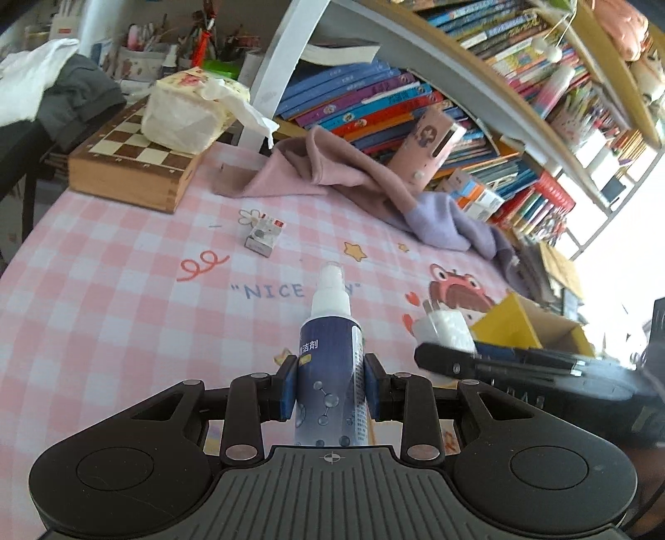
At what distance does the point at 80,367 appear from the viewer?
0.167 m

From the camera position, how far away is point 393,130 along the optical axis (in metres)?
0.539

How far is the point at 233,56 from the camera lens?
454mm

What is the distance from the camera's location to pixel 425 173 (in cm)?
52.7

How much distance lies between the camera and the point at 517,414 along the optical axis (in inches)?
2.81

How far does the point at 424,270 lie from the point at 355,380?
14.75 inches

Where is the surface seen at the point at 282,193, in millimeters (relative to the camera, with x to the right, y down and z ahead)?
(-71, -128, 411)

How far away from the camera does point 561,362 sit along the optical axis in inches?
6.33

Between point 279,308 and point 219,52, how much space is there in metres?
0.537

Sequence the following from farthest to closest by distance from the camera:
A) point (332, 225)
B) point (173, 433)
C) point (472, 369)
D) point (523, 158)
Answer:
1. point (523, 158)
2. point (332, 225)
3. point (472, 369)
4. point (173, 433)

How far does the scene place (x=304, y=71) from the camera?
45.6 centimetres

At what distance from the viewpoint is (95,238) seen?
0.772 feet

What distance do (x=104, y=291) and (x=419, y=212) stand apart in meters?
0.439

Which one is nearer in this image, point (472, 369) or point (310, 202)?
point (472, 369)

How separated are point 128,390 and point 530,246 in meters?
0.827

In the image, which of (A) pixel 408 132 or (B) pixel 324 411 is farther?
(A) pixel 408 132

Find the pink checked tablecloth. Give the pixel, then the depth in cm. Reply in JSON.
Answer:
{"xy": [104, 316], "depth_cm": 20.1}

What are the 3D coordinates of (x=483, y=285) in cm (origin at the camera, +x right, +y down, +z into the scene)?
(28.3, -0.2, 54.4)
